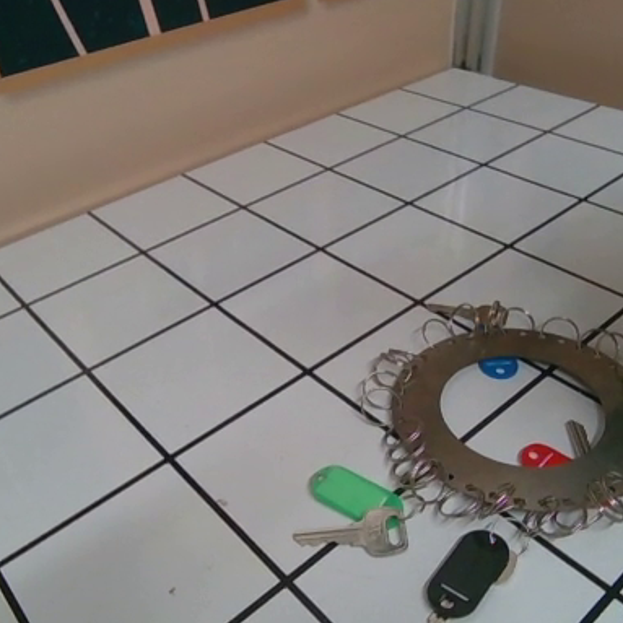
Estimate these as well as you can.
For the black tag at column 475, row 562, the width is 0.022 m.
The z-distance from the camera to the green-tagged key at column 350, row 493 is 0.318 m.
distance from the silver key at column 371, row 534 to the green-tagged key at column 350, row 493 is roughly 0.025 m
